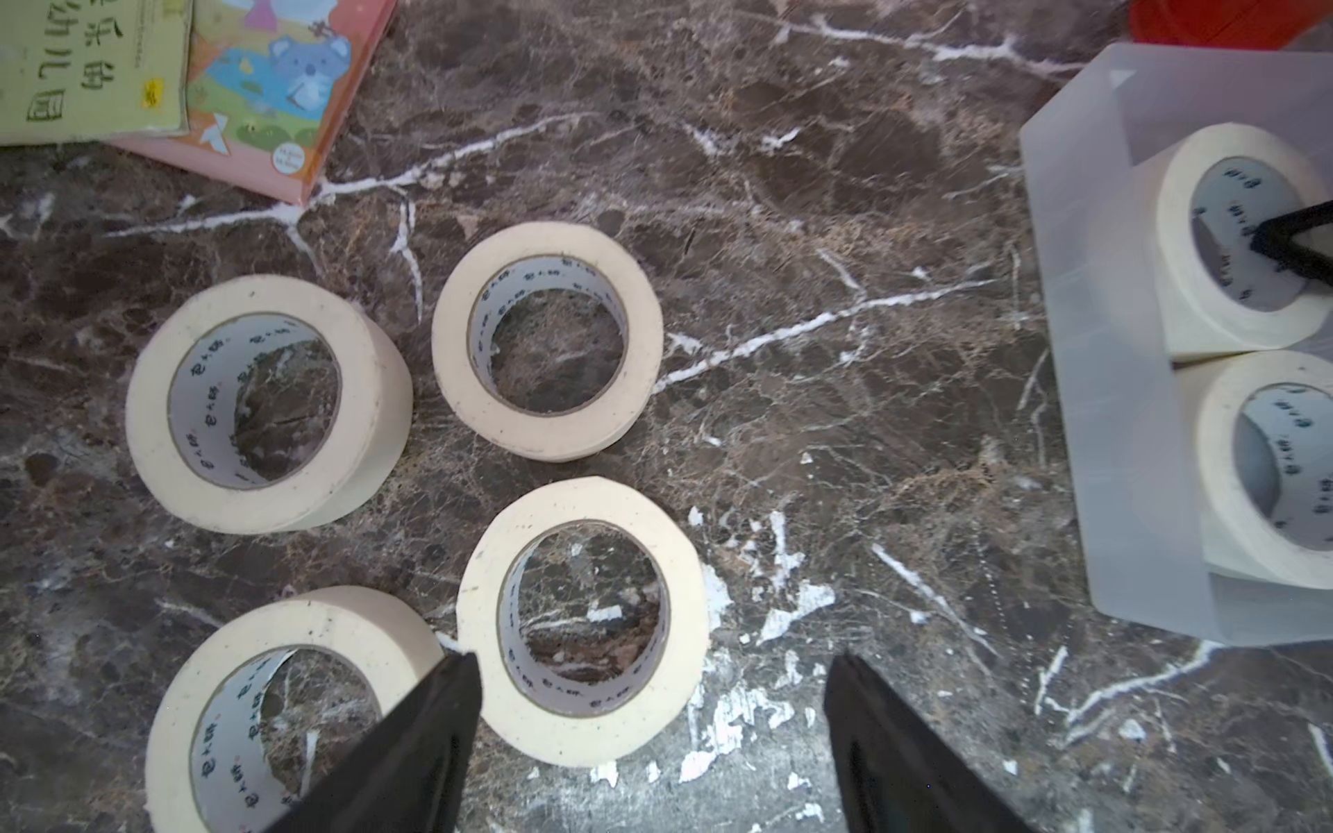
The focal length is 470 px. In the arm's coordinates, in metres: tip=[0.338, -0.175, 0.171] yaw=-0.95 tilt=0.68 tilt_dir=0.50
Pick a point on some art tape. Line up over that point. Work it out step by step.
Art tape: at (576, 724)
Spot straight below the gripper: (625, 578)
Offset right in the image ≈ -0.023 m
Offset up in the image ≈ -0.054 m
Image right, in the arm's axes = (cos(yaw), sin(yaw)) = (cos(-0.95), sin(-0.95)) = (0.582, -0.813)
Image up, in the arm's axes = (-sin(yaw), cos(yaw)) = (0.813, 0.582)
Move = offset right × image right + offset up × image up = -0.023 × (0.582, -0.813) + (-0.054) × (0.813, 0.582) = (-0.057, -0.013) m
New position = tip + move = (0.338, -0.175) + (-0.057, -0.013) = (0.281, -0.188) m
Length of the move = √((-0.057)² + (-0.013)²) = 0.058 m
Lined up before moving (within 0.02 m)? 0.058 ≥ 0.02, so no
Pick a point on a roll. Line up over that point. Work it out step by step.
Roll: at (257, 314)
Spot straight below the gripper: (625, 578)
Offset right in the image ≈ -0.181 m
Offset up in the image ≈ 0.122 m
Image right, in the arm's axes = (cos(yaw), sin(yaw)) = (cos(-0.95), sin(-0.95)) = (0.582, -0.813)
Image up, in the arm's axes = (-sin(yaw), cos(yaw)) = (0.813, 0.582)
Move = offset right × image right + offset up × image up = -0.181 × (0.582, -0.813) + 0.122 × (0.813, 0.582) = (-0.006, 0.218) m
New position = tip + move = (0.338, -0.175) + (-0.006, 0.218) = (0.332, 0.043) m
Length of the move = √((-0.006)² + 0.218²) = 0.218 m
Lined up before moving (within 0.02 m)? 0.218 ≥ 0.02, so no
